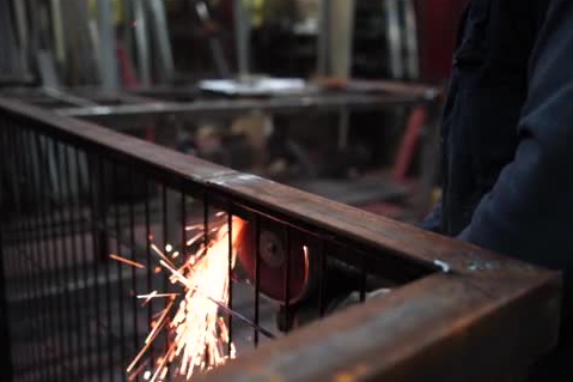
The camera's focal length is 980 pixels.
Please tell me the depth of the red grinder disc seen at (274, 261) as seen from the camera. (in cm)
approx. 121.3 cm
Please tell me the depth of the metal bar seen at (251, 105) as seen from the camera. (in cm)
approx. 299.2 cm
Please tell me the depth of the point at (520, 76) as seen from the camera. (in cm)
approx. 123.9 cm
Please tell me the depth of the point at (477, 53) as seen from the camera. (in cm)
approx. 126.7 cm
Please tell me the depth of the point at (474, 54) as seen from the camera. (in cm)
approx. 127.1 cm
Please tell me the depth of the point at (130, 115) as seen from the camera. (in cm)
approx. 268.7 cm
